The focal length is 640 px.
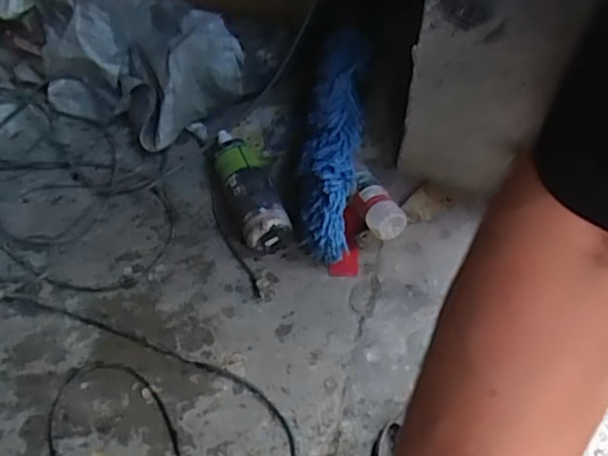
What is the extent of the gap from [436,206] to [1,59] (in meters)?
0.922

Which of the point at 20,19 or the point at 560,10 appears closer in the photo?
the point at 560,10

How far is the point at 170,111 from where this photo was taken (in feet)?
3.933

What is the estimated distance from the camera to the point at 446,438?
0.267 metres

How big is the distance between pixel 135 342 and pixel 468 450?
2.751 feet

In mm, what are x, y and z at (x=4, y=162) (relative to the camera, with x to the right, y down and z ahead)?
(-556, -122, 1218)

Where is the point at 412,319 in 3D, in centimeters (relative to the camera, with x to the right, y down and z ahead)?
(17.9, 15.0, 105.1)

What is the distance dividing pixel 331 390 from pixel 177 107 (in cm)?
59.0

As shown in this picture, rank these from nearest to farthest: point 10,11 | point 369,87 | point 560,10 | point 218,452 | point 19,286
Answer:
point 560,10 → point 218,452 → point 19,286 → point 369,87 → point 10,11

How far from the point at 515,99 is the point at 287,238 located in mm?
435

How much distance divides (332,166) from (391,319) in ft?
0.879

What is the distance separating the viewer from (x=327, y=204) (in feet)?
3.364

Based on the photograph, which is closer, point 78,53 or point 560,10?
point 560,10

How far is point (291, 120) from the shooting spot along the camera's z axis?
4.272 feet

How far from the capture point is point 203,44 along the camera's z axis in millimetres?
1183

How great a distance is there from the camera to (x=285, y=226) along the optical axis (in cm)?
107.6

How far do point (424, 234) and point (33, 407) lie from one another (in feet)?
2.260

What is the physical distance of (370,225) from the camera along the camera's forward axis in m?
1.105

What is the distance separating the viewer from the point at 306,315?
1.051 meters

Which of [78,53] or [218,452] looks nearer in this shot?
[218,452]

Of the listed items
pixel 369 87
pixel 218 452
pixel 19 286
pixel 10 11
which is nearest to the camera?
pixel 218 452

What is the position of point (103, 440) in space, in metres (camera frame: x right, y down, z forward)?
(-0.292, 0.310, 0.952)

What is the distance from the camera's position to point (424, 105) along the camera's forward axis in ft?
3.456
